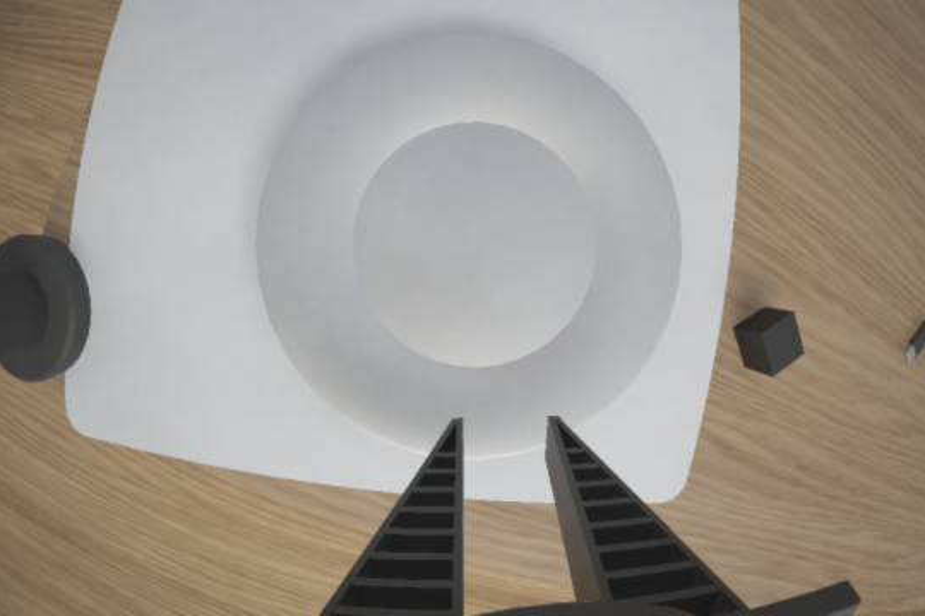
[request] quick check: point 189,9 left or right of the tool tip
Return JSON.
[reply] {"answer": "left"}
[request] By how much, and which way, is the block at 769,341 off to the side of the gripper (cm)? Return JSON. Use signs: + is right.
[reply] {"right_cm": 17.3}
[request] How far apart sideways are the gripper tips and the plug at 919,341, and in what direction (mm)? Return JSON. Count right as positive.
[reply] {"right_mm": 390}
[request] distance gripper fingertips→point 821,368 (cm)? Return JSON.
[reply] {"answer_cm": 30.9}
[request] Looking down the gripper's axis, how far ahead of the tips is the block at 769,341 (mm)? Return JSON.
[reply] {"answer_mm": 130}
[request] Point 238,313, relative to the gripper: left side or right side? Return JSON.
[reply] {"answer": "left"}
